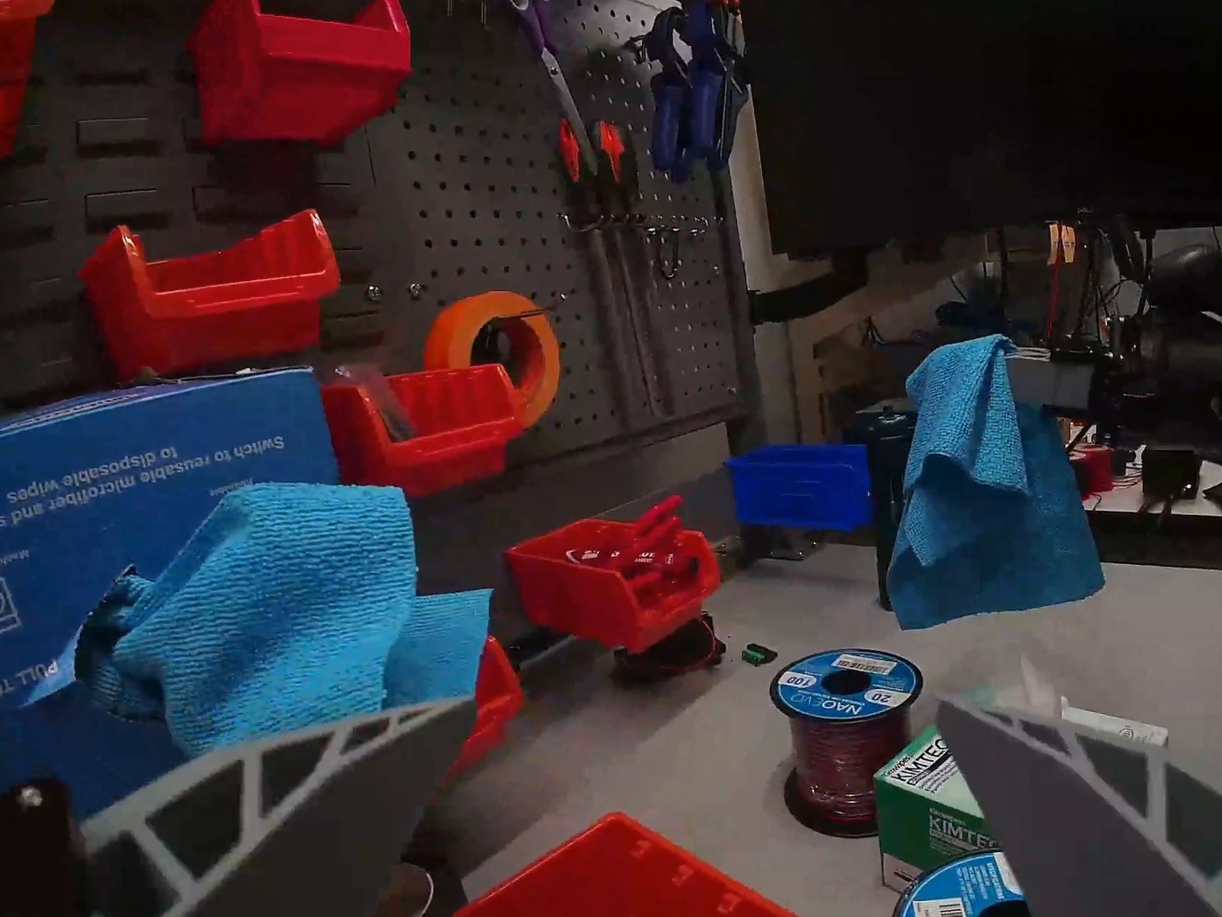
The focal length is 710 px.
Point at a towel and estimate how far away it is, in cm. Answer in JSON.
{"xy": [992, 532], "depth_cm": 42.6}
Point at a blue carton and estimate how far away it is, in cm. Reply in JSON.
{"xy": [104, 471], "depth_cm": 22.1}
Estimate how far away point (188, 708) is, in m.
0.204
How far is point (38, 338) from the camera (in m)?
0.365
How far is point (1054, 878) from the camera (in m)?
0.079
